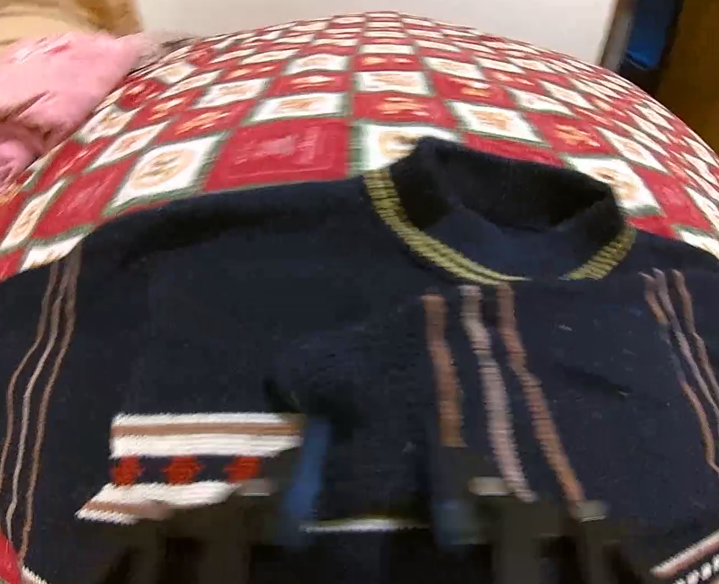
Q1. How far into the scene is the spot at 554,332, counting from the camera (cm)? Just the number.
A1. 14.2

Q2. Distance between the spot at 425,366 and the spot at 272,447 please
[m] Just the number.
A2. 0.068

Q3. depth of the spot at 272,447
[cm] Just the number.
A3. 10.6

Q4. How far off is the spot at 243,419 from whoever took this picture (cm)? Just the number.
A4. 11.3

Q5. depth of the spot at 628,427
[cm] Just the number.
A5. 10.4

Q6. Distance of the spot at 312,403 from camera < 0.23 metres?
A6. Yep.

